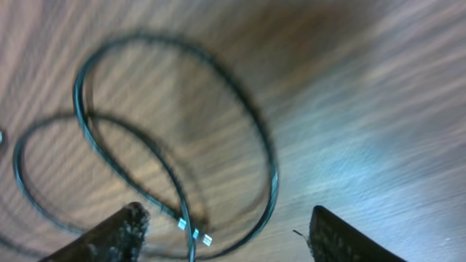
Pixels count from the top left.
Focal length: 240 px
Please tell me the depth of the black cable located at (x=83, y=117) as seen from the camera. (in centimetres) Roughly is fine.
About 15 cm.
